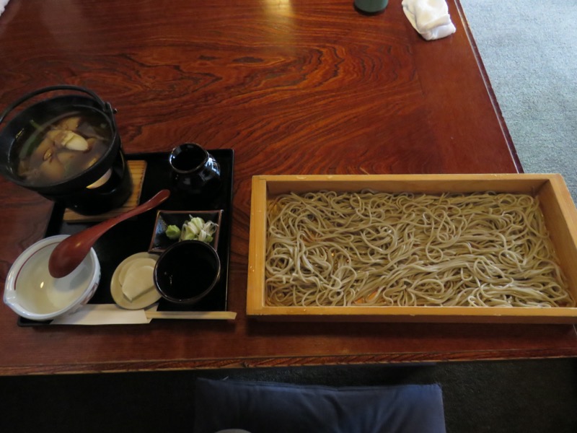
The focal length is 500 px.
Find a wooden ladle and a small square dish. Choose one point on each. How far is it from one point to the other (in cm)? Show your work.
Wooden ladle: pixel (89, 238), depth ≈ 58.3 cm
Small square dish: pixel (179, 222), depth ≈ 63.3 cm
Difference across the image ≈ 9.5 cm
Depth difference = 63.3 - 58.3 = 5.0 cm
Distance = √(difference across the image² + depth difference²) = √(9.5² + 5.0²) = 10.7 cm
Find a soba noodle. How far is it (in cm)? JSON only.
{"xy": [411, 252], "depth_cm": 62.2}
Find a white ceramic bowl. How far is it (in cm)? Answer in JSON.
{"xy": [46, 287], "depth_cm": 60.6}
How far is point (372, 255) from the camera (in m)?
0.626
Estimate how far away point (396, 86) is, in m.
0.766
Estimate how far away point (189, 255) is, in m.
0.600
